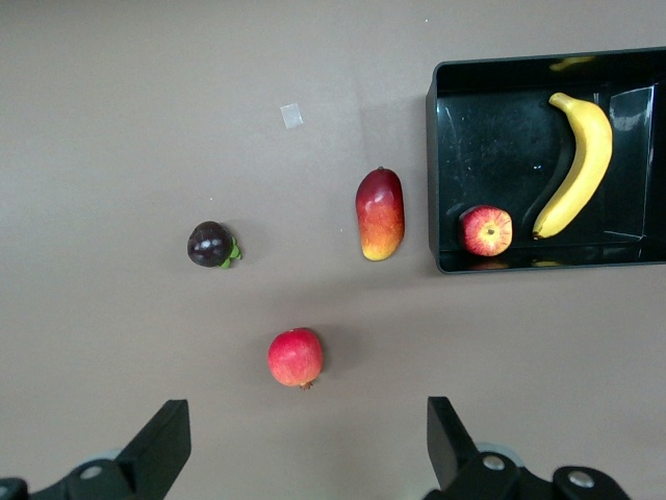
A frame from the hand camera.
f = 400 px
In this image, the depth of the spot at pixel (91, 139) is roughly 56.5 cm.
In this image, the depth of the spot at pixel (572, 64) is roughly 45.3 cm.
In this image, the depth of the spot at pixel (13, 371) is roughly 63.3 cm.
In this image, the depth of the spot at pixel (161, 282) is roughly 59.9 cm.
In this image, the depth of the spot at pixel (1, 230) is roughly 59.2 cm.
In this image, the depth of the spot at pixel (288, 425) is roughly 63.3 cm.
